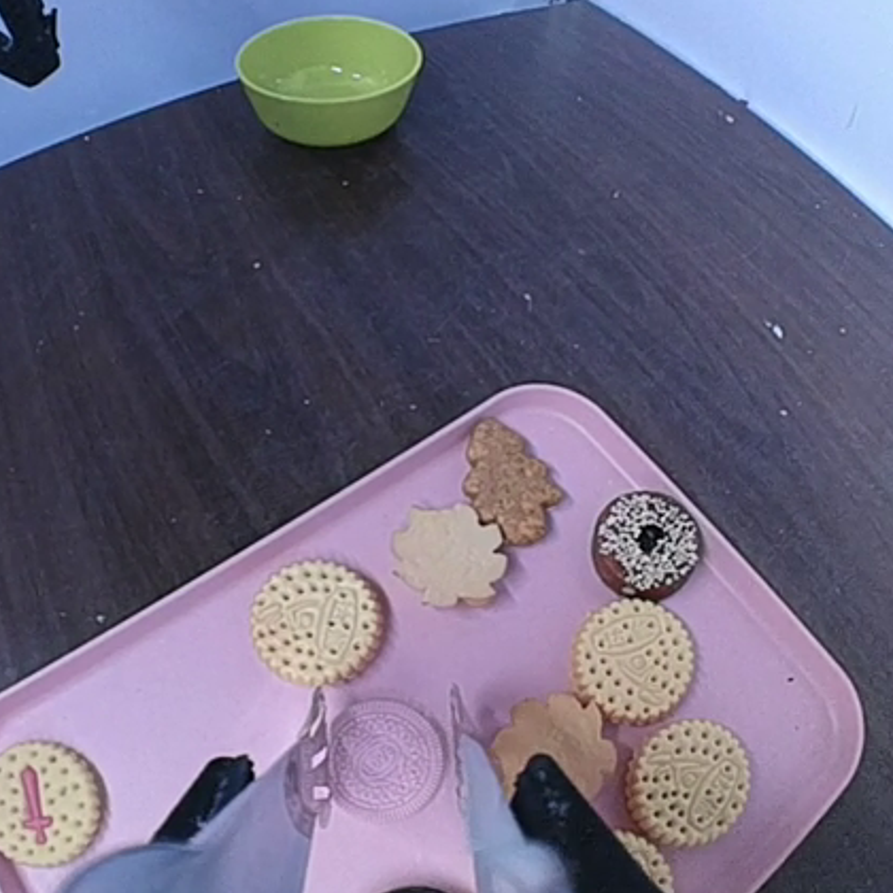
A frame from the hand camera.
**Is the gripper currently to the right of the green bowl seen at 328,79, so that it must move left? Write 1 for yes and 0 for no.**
1

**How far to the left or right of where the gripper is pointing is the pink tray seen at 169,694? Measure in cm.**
7.6 centimeters to the left

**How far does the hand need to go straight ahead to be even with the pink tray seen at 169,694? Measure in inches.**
4.7 inches

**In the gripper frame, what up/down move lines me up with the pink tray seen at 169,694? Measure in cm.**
11.0 centimeters down

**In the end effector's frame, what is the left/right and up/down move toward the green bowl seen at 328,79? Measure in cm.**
3.1 centimeters to the left; 10.4 centimeters up

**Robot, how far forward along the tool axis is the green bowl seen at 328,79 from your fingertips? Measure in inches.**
17.1 inches

